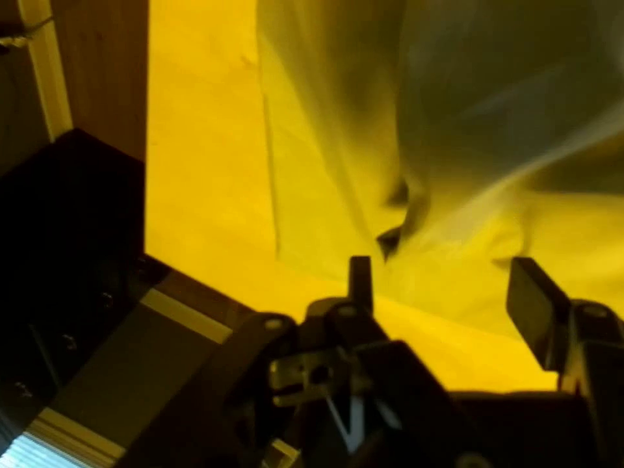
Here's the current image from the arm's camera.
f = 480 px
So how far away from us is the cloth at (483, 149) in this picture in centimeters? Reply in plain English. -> I'd estimate 14.5 cm.
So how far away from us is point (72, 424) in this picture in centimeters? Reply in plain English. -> I'd estimate 230.3 cm.
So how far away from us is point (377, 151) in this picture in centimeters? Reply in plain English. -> I'd estimate 19.7 cm.
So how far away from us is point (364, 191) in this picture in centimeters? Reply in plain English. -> I'd estimate 21.6 cm.
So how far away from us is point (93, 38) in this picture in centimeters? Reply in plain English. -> I'd estimate 158.9 cm.
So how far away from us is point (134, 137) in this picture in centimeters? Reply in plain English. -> I'd estimate 183.1 cm.
